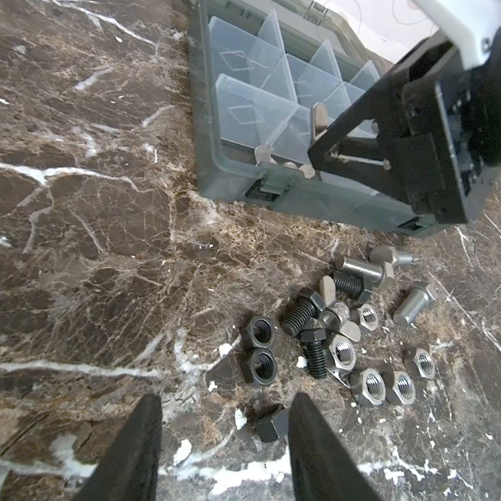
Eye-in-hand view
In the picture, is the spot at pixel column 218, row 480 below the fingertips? yes
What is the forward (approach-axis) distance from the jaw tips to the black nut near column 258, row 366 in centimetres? 8.4
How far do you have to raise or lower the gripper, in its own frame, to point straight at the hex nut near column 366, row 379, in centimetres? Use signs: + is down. 10.2
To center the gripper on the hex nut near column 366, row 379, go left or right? right
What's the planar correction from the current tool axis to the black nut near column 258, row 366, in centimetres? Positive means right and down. (2.4, 7.5)
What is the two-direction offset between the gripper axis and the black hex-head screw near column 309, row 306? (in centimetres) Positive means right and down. (6.4, 5.5)
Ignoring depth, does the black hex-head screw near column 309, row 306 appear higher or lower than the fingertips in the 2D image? higher
